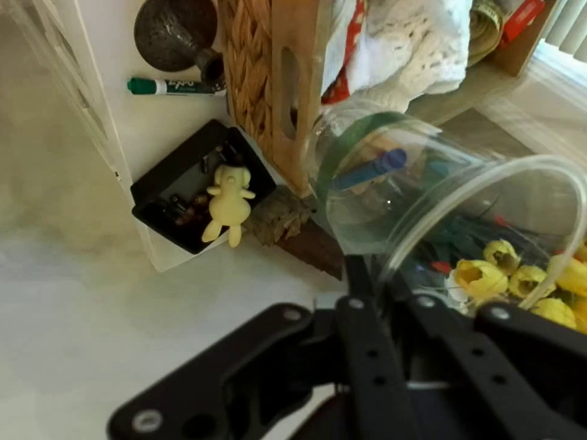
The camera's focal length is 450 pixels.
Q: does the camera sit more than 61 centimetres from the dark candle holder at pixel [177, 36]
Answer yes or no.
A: no
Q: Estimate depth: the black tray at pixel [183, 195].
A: 67.0 centimetres
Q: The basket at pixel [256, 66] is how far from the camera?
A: 34.2 centimetres
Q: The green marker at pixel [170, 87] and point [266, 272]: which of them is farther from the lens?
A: point [266, 272]
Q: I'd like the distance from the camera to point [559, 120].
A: 55.8 centimetres
